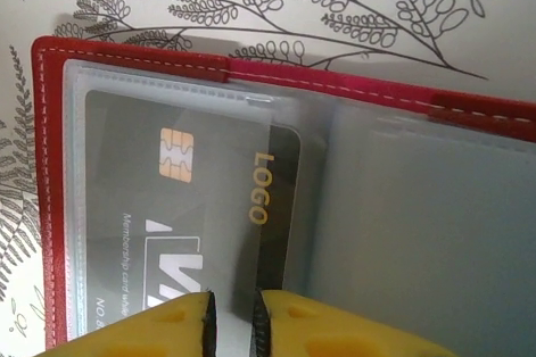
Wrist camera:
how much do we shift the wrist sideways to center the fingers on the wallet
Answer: 0.033 metres to the right
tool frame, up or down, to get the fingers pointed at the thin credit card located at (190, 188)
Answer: up
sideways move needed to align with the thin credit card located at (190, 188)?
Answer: 0.010 metres to the left
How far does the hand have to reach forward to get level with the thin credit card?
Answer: 0.015 metres
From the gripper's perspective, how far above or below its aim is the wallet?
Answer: 0.028 metres up
